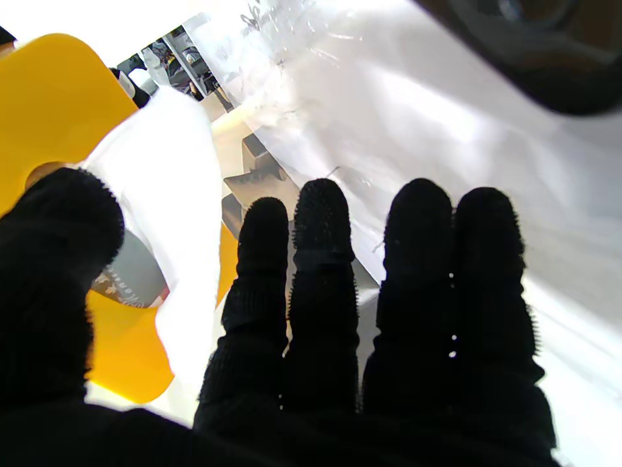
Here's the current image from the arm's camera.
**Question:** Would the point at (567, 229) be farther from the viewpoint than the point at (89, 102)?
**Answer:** Nope.

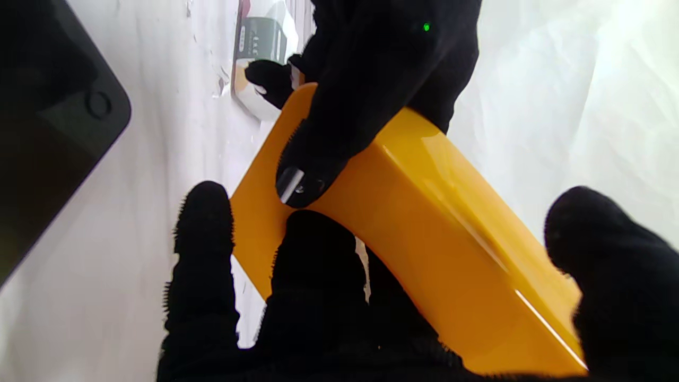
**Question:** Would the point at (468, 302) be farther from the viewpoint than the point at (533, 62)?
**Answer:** Nope.

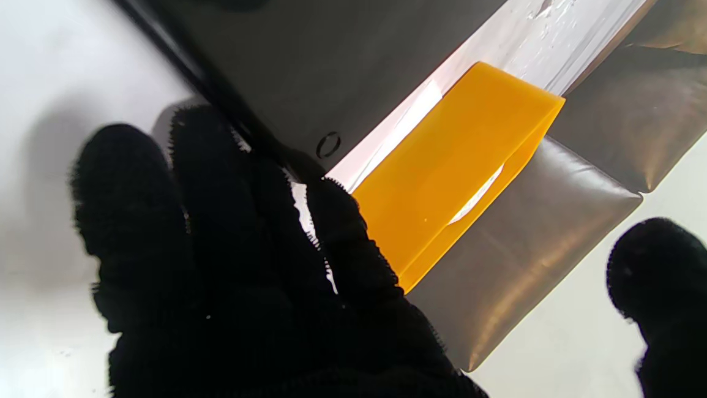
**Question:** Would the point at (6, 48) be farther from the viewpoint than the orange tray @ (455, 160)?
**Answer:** Nope.

